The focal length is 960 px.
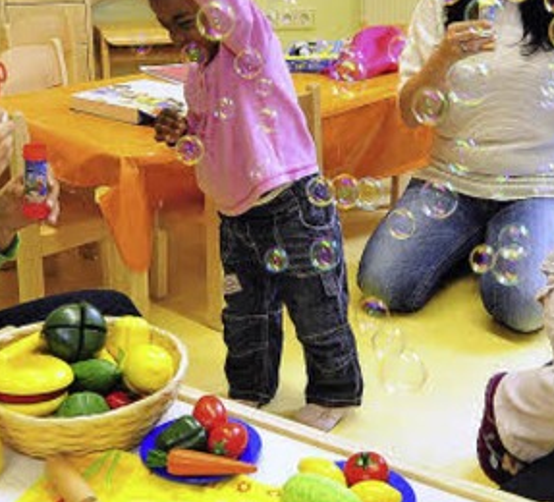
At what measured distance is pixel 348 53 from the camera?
2.91 m

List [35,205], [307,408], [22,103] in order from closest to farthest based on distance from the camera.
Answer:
[35,205] → [307,408] → [22,103]

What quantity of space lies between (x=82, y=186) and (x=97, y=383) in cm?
136

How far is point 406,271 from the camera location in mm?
2751

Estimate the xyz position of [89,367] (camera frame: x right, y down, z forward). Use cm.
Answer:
(-21, 13, 111)

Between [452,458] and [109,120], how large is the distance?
1222 millimetres

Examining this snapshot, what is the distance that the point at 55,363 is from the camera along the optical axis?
43.3 inches

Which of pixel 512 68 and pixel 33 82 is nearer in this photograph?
pixel 512 68

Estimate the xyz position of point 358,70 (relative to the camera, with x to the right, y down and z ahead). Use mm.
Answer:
(248, -550, 2896)

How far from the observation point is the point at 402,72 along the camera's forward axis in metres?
2.64

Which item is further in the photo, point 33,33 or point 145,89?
point 33,33

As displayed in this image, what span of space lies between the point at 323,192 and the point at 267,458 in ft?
3.34

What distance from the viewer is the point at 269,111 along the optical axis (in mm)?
1946

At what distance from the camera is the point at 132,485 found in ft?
3.36

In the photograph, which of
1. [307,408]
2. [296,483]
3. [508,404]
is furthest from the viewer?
[307,408]

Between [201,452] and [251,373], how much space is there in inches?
47.4

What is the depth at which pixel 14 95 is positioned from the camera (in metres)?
2.87

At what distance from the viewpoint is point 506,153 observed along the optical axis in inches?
106

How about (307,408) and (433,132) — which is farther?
(433,132)

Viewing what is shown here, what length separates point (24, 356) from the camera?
112 cm

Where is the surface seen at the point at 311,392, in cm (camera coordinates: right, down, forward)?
(9, 34, 231)

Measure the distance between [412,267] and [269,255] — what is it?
2.69 feet

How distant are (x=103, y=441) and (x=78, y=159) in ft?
4.50
